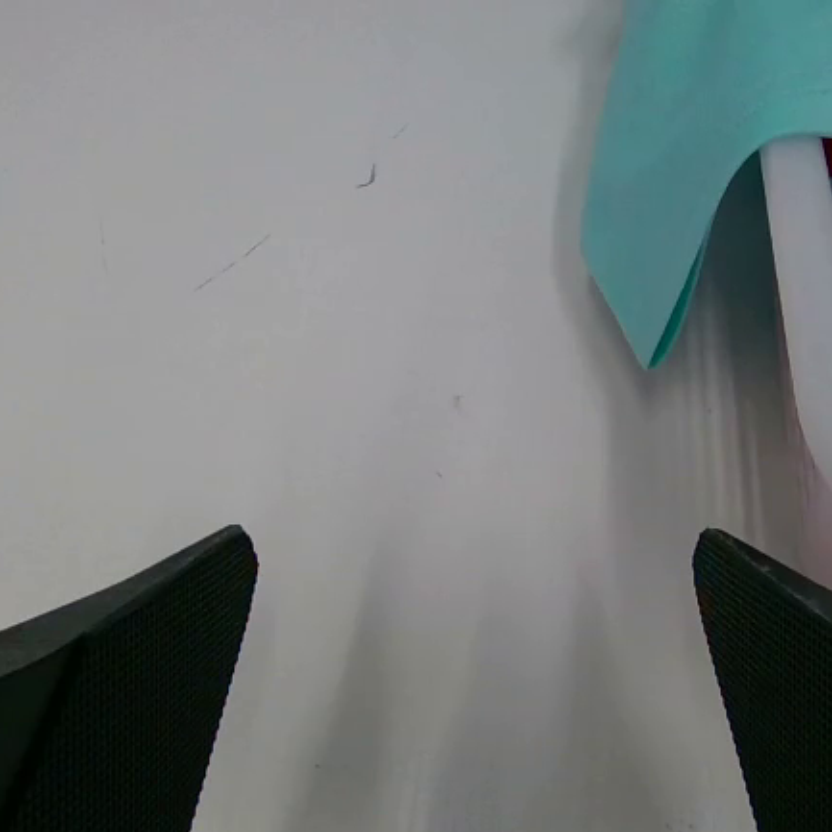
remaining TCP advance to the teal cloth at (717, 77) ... 99 mm
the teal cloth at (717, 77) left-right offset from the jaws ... 57 mm right
